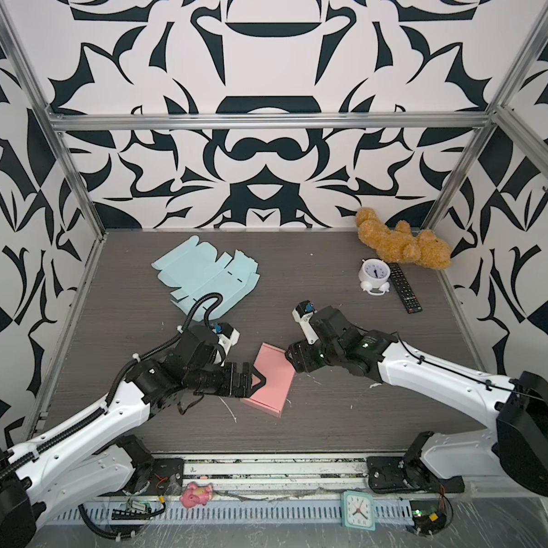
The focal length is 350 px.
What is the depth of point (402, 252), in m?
1.061
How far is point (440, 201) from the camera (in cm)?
117.0
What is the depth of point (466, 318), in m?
1.078
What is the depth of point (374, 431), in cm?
82.1
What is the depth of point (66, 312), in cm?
108.3
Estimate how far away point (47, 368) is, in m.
0.964
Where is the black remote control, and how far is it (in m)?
(411, 303), 1.038 m
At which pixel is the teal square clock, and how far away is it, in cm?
(358, 507), 70.1 cm
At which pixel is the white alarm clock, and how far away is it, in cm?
(374, 273), 109.0 cm
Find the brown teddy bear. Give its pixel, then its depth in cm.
(399, 243), 108.8 cm
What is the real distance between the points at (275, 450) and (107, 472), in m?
0.374
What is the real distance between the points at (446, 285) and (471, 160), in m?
0.400
